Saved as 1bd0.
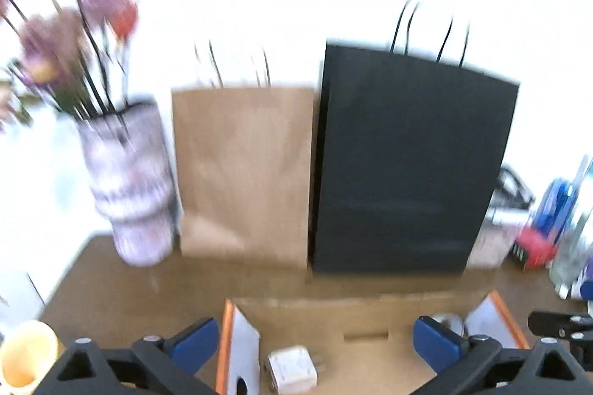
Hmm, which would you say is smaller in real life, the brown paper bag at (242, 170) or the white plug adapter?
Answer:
The white plug adapter.
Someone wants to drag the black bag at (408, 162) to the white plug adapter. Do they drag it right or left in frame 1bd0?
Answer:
Left.
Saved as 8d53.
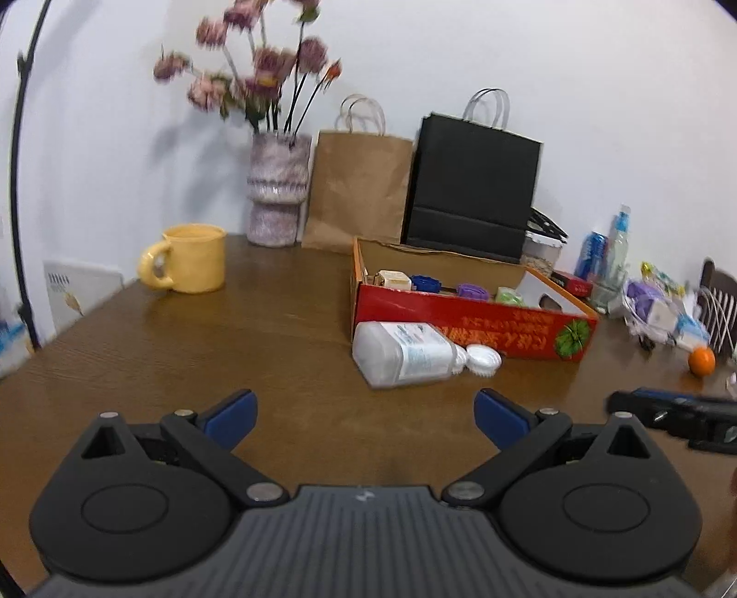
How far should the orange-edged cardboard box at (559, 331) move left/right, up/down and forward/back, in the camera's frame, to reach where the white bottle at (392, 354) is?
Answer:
21.9cm to the left, 1.0cm down, 9.4cm back.
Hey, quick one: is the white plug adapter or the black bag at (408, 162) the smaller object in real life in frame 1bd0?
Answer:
The white plug adapter.
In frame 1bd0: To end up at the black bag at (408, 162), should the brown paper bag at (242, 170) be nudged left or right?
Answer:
Right.
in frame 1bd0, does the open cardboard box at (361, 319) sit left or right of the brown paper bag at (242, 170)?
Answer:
Right.
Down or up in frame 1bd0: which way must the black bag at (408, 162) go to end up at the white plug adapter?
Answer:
Down.
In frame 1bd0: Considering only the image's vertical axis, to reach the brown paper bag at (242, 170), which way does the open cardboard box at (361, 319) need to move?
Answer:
Up.
